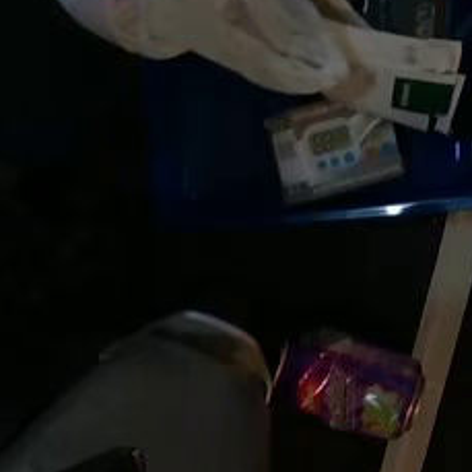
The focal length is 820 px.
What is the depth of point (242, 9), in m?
0.50
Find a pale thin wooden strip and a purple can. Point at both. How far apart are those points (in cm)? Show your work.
Pale thin wooden strip: at (462, 240), depth ≈ 62.9 cm
Purple can: at (357, 384), depth ≈ 58.8 cm
Gap in the image plane ≈ 13.5 cm
Depth gap = 62.9 - 58.8 = 4.1 cm
Total distance = sqrt(gap in the image plane^2 + depth gap^2) = sqrt(13.5^2 + 4.1^2) = 14.1 cm
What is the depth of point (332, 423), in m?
0.60
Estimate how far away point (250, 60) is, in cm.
50.8
